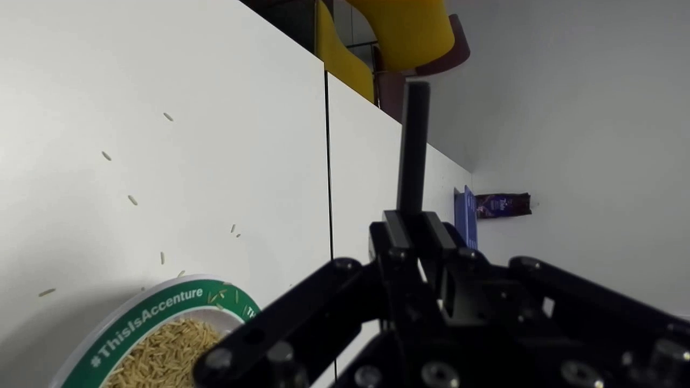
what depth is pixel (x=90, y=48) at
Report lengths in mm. 236 mm.
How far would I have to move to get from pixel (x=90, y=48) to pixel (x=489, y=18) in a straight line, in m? 1.911 m.
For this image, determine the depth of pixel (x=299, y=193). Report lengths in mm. 439 mm.
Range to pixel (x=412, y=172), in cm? 16.3 cm.
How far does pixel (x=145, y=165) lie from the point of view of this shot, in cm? 26.5 cm.
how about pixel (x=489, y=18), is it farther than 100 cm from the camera Yes.
